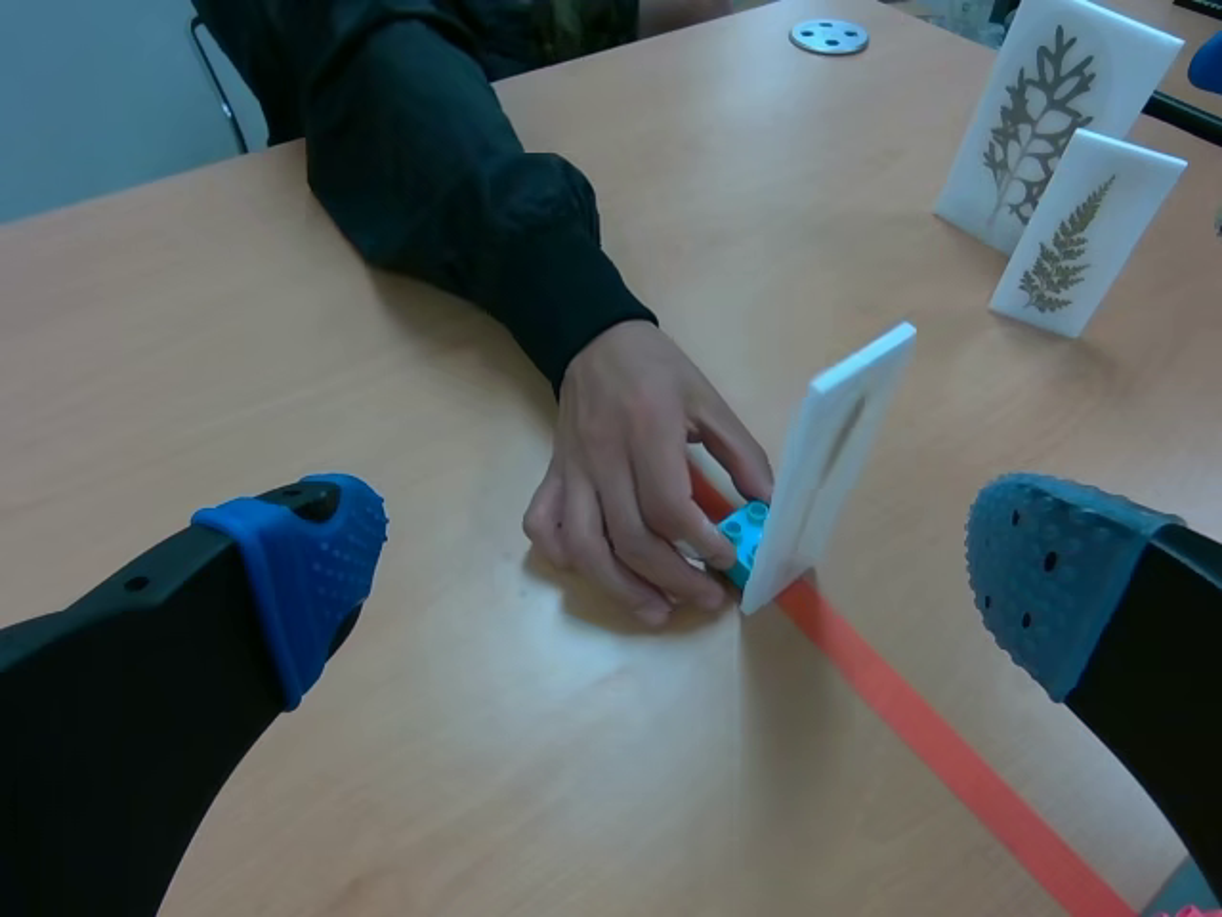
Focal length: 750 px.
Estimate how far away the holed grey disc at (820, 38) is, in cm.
75.0
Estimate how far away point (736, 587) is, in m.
0.34
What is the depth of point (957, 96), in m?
0.66
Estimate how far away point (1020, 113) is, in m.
0.46
